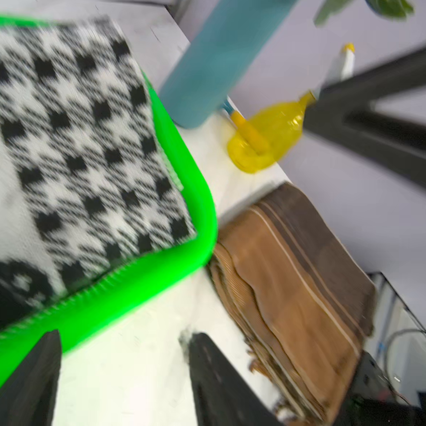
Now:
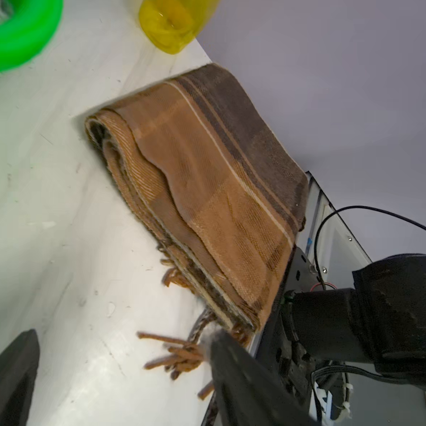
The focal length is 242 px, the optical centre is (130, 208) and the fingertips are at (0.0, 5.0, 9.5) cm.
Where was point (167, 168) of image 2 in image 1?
[254, 283]
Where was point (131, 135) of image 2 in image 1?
[231, 261]
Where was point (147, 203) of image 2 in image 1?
[238, 307]
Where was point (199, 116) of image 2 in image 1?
[277, 237]
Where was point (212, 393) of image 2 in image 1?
out of view
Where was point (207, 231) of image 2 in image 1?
[283, 334]
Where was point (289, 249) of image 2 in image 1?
[355, 357]
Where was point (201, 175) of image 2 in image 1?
[279, 287]
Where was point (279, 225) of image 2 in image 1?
[346, 334]
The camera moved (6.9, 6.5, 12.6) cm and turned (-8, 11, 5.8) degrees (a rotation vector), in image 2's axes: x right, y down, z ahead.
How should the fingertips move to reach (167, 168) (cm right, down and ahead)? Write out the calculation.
In image 1: (254, 283)
Lens distortion: small, but non-square pixels can throw off triangulation
Depth: about 21.9 cm
Right of the camera: about 3.4 cm
Down from the camera: about -3.4 cm
From the fingertips = (right, down, depth) - fingertips = (3.4, -3.4, 21.9) - (0.0, 5.0, 9.5) = (3.4, -8.4, 12.4) cm
Is that point where the fingertips would close? no
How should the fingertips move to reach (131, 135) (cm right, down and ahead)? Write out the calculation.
In image 1: (231, 261)
Lens distortion: small, but non-square pixels can throw off triangulation
Depth: about 20.6 cm
Right of the camera: about 0.1 cm
Down from the camera: about -5.8 cm
From the fingertips = (right, down, depth) - fingertips = (0.1, -5.8, 20.6) - (0.0, 5.0, 9.5) = (0.1, -10.8, 11.1) cm
Is that point where the fingertips would close? no
